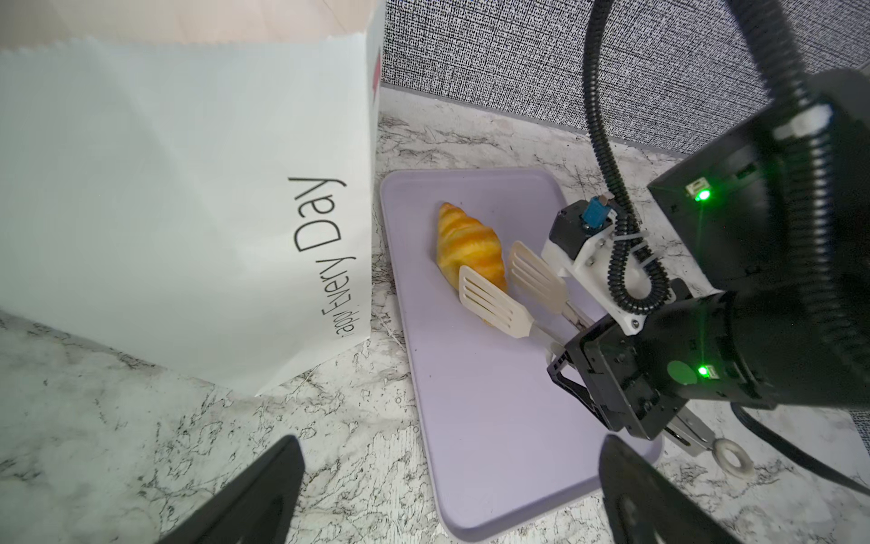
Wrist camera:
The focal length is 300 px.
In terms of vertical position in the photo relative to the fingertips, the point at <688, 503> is further down.
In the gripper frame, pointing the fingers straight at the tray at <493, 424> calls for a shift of 1.9 inches to the right and 7.0 inches down.
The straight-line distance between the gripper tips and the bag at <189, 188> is 4.2 inches.
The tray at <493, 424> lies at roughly 12.3 inches from the camera.
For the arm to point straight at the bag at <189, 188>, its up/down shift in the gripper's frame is 2.8 inches up.
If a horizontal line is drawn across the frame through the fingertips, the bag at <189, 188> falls above it.
